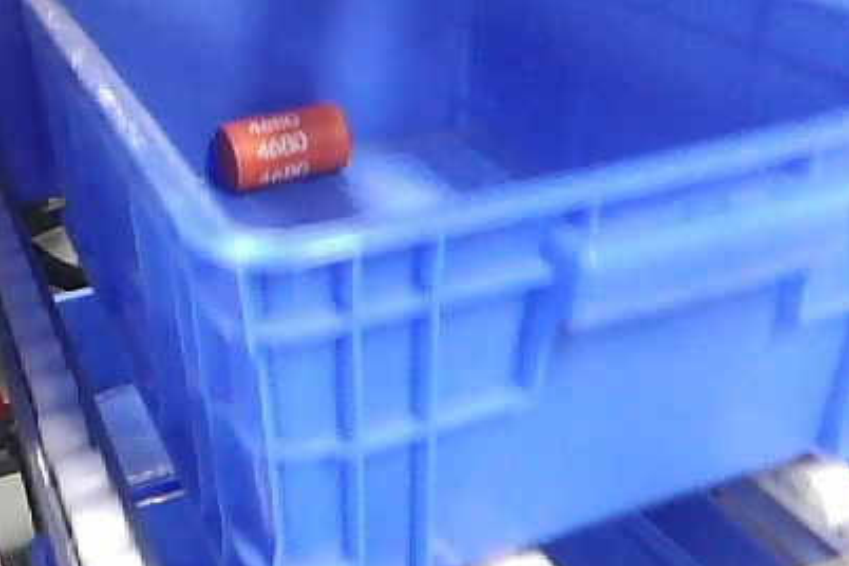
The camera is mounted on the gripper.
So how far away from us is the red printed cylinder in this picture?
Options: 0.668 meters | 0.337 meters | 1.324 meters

0.668 meters

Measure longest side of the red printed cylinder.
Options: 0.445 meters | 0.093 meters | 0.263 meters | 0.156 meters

0.093 meters

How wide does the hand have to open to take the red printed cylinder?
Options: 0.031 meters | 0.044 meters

0.044 meters

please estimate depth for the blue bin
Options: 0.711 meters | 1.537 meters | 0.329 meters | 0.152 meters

0.329 meters

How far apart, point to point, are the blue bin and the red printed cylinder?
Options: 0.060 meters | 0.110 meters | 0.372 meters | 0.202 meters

0.372 meters

